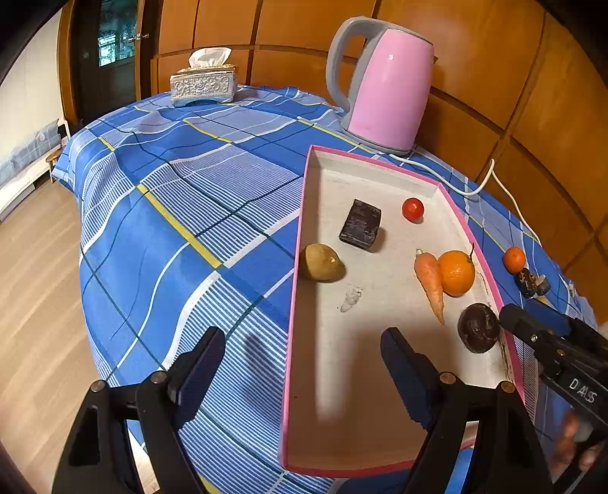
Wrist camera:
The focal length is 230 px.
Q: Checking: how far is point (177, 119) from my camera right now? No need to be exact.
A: 14 in
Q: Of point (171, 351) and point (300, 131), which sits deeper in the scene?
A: point (300, 131)
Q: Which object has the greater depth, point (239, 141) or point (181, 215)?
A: point (239, 141)
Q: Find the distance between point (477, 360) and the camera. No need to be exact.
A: 6 in
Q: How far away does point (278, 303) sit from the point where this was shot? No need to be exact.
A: 6 in
